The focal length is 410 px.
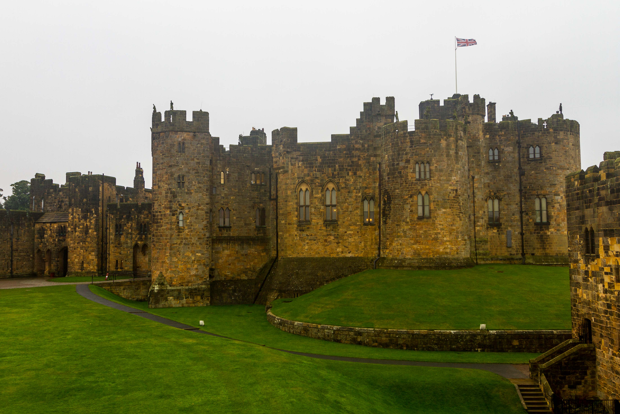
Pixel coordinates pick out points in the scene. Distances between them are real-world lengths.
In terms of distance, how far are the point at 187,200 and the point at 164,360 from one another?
2246 cm

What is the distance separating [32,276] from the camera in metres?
43.6

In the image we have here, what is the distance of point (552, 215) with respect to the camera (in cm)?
3449

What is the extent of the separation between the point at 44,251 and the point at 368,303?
37.0 m

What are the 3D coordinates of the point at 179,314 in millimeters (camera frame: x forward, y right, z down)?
(30343, -9527, 7863)

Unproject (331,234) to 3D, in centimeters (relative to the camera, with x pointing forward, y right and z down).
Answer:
(3478, 182, 228)

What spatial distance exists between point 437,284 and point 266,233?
1719 centimetres

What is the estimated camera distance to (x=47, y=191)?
48.5 m

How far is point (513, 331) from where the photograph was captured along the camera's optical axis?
20.5 meters

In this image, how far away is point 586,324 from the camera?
16.7 m

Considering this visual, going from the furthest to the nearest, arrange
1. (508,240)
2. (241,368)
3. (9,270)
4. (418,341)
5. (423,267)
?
(9,270) → (508,240) → (423,267) → (418,341) → (241,368)

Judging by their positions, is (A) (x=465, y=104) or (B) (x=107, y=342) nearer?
(B) (x=107, y=342)

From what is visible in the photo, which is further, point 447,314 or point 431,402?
point 447,314

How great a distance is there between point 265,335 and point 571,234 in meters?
16.8

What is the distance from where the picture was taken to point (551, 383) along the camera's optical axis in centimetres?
1604

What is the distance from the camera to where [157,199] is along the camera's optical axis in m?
35.4

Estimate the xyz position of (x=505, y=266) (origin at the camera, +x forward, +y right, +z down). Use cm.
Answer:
(3259, 1549, 470)

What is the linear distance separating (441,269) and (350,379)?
15.7 m

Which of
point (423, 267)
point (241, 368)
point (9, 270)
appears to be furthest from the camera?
point (9, 270)

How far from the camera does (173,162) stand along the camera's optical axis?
116ft

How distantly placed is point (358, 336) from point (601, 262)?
12087 millimetres

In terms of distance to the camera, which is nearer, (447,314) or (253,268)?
(447,314)

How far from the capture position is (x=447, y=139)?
31.0 m
